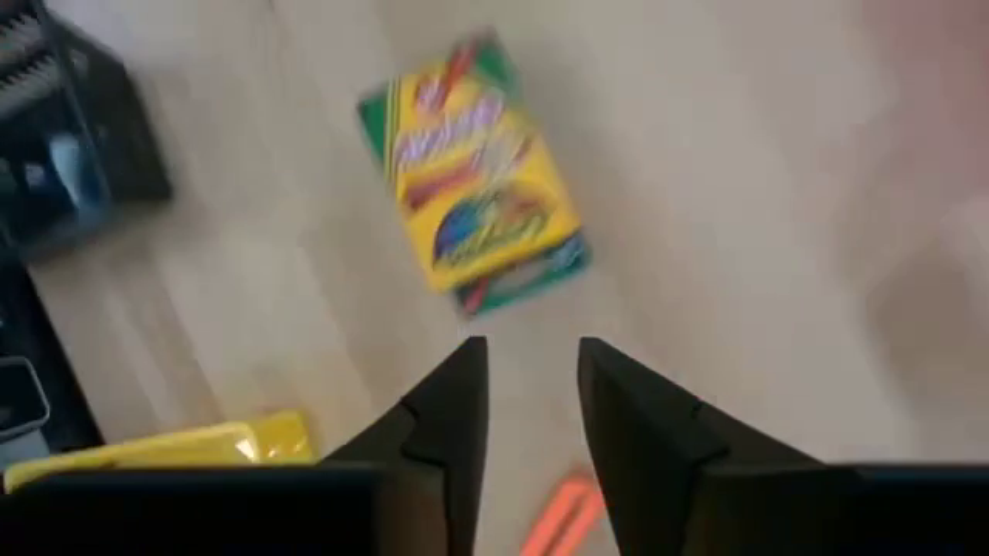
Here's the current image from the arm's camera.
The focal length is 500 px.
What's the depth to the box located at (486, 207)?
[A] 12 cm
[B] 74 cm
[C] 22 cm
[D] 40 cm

[C]

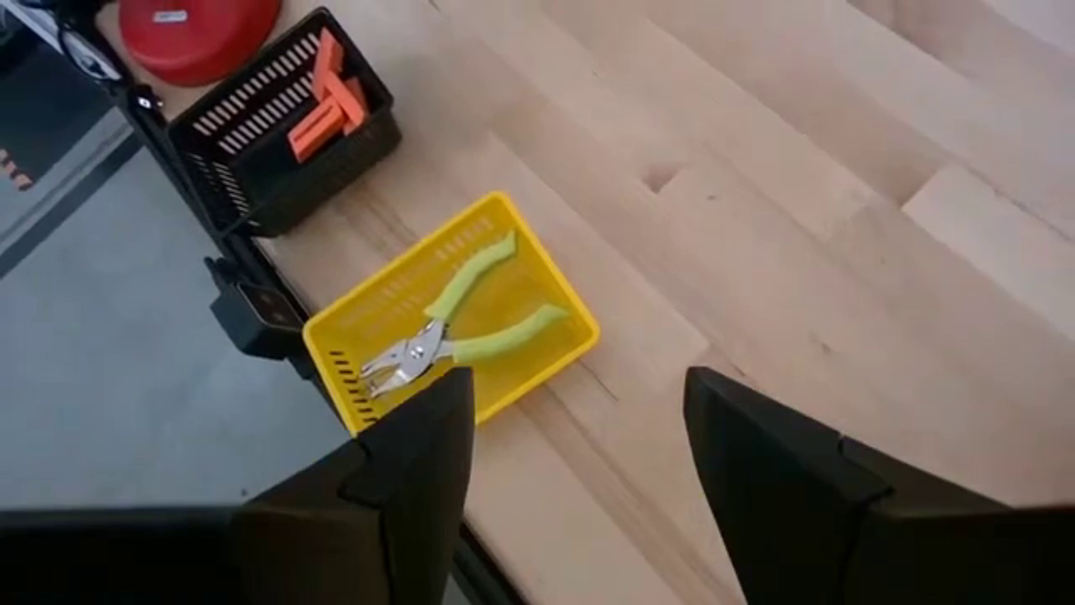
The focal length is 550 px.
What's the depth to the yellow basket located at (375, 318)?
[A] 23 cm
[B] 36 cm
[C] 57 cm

[B]

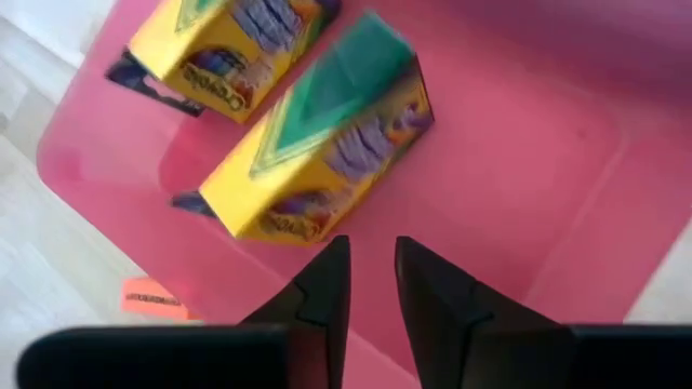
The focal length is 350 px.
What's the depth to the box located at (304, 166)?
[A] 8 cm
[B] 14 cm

[B]

